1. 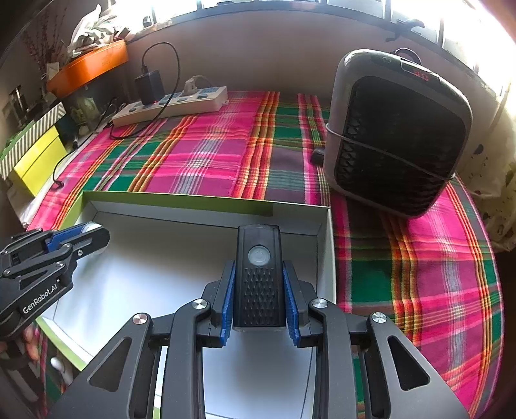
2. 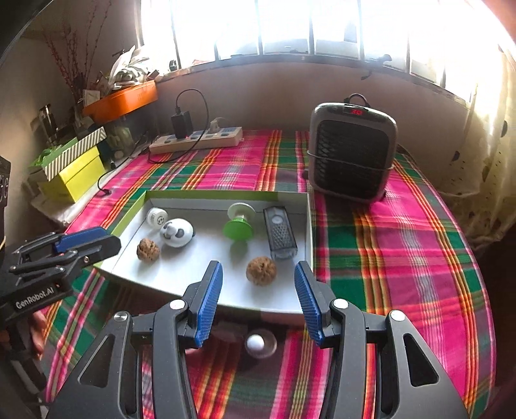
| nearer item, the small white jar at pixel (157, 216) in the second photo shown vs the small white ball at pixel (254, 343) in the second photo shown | The small white ball |
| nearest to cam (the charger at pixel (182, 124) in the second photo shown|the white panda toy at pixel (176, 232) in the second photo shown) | The white panda toy |
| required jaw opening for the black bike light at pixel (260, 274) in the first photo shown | 2.6 centimeters |
